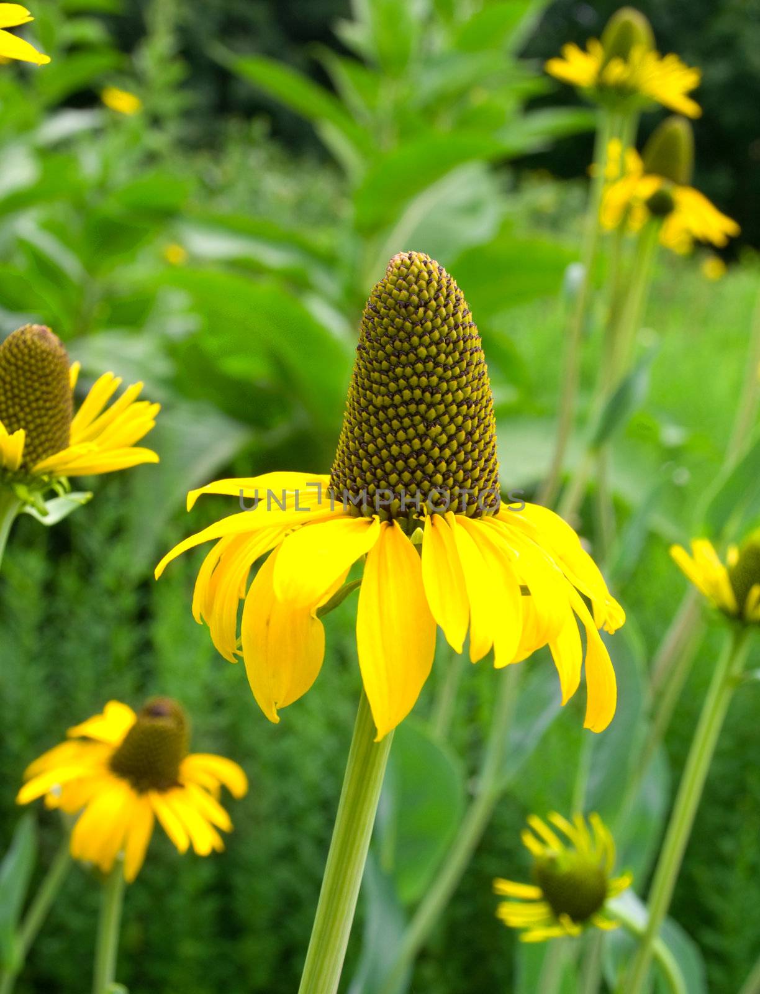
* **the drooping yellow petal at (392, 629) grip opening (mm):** 12
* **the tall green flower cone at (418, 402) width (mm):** 26
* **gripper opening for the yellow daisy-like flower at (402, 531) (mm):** 71
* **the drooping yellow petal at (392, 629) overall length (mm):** 34
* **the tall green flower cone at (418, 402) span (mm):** 49
